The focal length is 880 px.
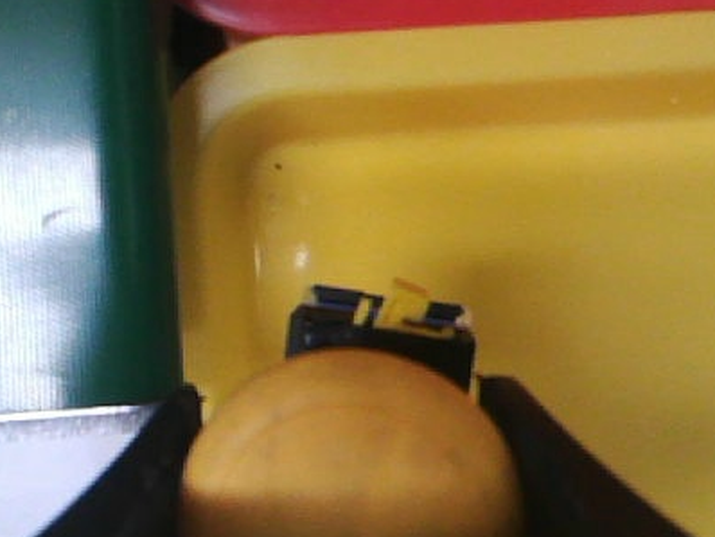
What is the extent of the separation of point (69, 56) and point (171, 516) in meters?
0.113

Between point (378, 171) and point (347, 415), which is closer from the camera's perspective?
point (347, 415)

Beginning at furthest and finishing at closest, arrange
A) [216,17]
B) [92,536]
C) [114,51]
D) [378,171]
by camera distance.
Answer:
[378,171], [216,17], [114,51], [92,536]

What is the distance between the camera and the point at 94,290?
176mm

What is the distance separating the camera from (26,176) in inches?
6.84

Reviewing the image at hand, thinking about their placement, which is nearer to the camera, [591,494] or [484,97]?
[591,494]

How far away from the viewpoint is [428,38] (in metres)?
0.215

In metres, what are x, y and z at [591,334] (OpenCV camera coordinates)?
(0.066, 0.019, 0.252)

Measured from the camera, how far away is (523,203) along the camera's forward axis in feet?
0.816

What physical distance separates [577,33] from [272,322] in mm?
110

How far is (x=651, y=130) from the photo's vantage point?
0.250m

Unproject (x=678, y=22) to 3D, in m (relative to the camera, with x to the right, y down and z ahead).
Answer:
(0.080, -0.061, 0.218)

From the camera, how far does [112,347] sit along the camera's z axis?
177 mm

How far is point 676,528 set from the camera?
0.268ft

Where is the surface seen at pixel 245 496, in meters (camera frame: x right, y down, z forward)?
(-0.012, 0.024, 0.093)

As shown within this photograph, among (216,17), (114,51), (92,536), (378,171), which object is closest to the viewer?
(92,536)

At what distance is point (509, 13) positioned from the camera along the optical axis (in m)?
0.217

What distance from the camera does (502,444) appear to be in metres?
0.099

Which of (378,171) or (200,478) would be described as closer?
(200,478)

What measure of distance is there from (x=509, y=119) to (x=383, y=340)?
128 millimetres

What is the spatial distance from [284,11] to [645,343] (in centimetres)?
13.7

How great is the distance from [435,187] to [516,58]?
46 millimetres

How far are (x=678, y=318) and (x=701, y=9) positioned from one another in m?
0.086
